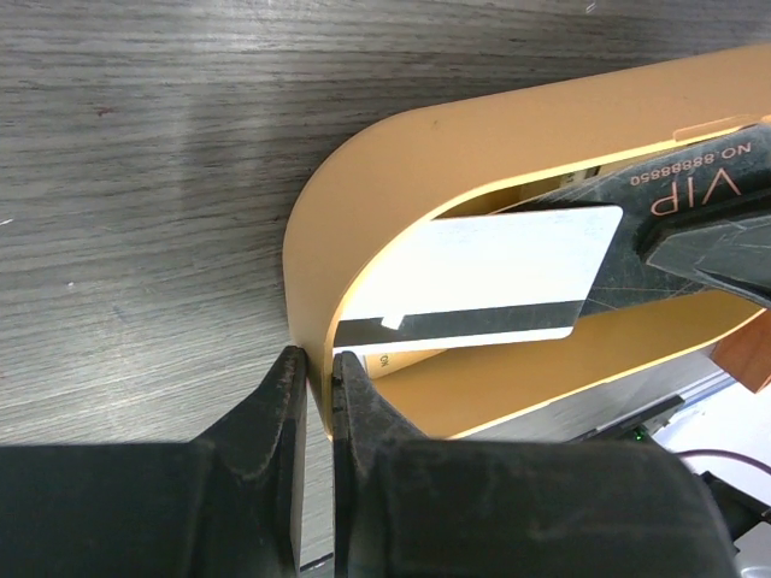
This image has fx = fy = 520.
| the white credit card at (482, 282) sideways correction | right by 4.7 cm |
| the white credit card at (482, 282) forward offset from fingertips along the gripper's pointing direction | 1.3 cm |
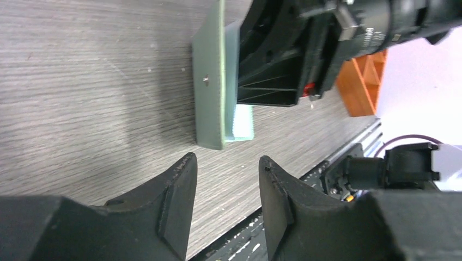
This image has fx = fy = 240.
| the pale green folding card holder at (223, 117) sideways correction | left by 0.3 cm |
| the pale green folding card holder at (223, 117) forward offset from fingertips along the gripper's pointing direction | 3.9 cm |
